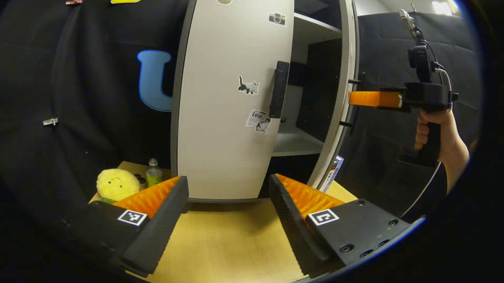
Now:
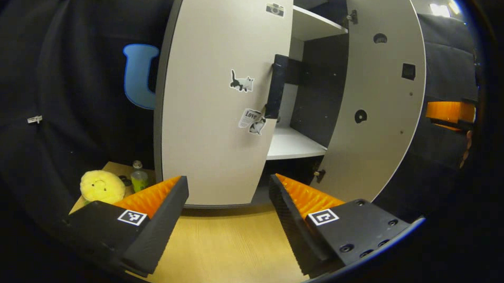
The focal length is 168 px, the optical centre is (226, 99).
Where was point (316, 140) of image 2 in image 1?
[319, 138]
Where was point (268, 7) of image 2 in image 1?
[270, 17]
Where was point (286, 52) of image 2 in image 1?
[287, 59]
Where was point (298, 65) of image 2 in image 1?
[302, 68]
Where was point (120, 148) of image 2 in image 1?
[136, 147]
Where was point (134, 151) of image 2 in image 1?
[148, 151]
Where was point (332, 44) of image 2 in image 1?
[334, 47]
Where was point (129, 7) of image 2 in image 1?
[140, 14]
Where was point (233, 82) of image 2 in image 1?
[241, 86]
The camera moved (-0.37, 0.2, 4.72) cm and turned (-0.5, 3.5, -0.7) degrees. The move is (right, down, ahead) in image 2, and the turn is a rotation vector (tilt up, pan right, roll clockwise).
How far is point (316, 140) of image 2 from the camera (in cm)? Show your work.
Match in image 1: (319, 138)
Lens distortion: too large to triangulate
Depth ~ 55.3 cm
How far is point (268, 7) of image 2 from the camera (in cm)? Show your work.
Match in image 1: (270, 17)
Lens distortion: too large to triangulate
Depth ~ 32.4 cm
